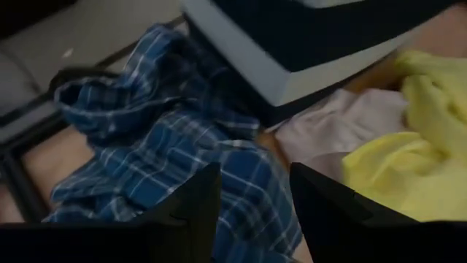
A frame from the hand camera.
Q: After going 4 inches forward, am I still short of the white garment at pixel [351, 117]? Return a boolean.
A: true
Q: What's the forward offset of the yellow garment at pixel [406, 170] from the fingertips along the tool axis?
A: 5.4 inches
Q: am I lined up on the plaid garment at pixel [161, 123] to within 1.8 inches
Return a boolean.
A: false
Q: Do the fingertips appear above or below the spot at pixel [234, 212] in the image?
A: above
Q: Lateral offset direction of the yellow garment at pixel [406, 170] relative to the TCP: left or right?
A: right
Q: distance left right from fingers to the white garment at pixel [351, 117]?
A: right: 6.1 inches
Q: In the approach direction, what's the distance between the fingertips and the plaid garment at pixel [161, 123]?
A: 5.5 inches
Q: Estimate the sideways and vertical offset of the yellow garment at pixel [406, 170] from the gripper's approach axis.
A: right: 7.1 inches and down: 2.9 inches
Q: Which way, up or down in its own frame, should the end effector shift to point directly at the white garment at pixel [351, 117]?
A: down
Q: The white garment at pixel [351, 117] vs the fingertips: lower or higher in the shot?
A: higher
